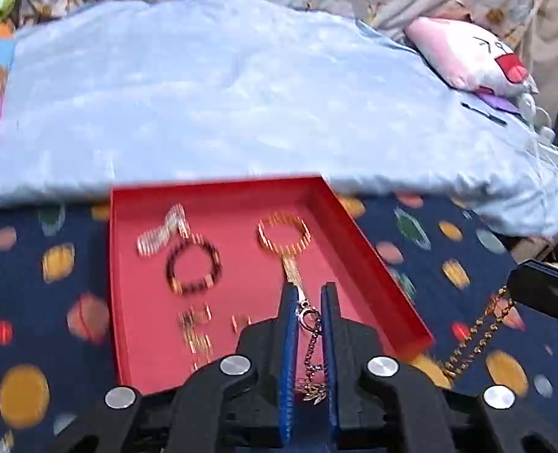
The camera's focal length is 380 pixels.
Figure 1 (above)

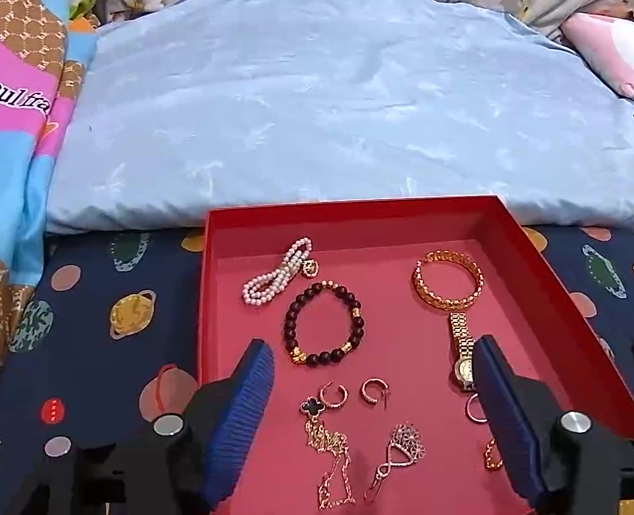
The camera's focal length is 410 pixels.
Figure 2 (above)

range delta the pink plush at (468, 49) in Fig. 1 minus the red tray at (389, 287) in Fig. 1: 23.3 inches.
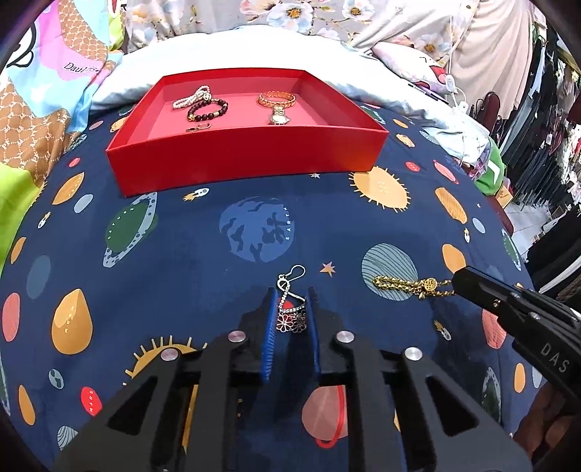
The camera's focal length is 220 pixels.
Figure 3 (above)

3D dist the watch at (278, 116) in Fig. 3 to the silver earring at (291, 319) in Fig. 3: 9.3 inches.
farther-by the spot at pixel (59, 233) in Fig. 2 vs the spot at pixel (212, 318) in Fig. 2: 2.0 inches.
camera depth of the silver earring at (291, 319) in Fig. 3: 4.8 inches.
